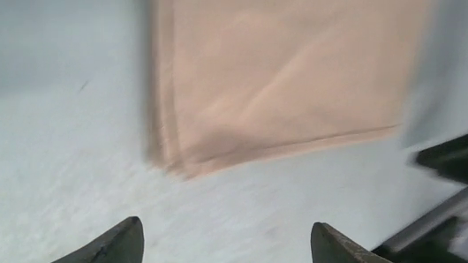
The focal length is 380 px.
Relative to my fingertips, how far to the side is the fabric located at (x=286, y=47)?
Right: 4.0 cm.
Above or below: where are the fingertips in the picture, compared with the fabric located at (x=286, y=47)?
Below.
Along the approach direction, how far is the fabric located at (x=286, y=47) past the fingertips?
Around 15.3 cm.
